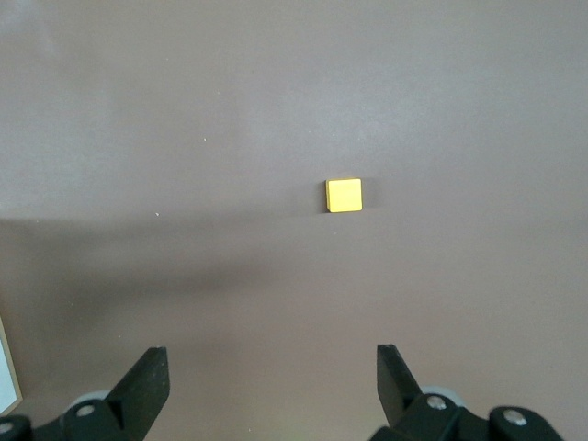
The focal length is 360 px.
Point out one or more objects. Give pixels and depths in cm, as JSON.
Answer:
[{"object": "block", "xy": [344, 195], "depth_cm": 55.7}]

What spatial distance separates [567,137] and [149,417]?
710mm

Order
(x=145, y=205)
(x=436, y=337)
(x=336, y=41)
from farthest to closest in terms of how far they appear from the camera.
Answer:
(x=436, y=337) → (x=145, y=205) → (x=336, y=41)

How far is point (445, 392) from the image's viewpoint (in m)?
0.663

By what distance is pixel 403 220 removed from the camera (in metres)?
0.610

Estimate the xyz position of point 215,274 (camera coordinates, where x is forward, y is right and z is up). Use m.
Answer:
(0.626, -0.142, -0.092)

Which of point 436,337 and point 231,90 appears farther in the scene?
point 436,337

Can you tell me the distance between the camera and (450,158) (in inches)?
23.28

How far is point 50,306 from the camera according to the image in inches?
25.01

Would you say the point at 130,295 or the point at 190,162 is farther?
the point at 130,295

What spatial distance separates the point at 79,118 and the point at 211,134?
21.9cm

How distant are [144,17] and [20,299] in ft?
1.751

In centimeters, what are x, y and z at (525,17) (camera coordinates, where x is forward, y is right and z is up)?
(55.2, 35.8, 32.0)

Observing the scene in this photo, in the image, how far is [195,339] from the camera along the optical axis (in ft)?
2.119

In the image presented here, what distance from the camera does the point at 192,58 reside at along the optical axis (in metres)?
0.564

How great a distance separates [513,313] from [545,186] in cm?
23.1

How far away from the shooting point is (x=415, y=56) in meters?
0.563

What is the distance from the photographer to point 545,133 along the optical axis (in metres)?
0.583
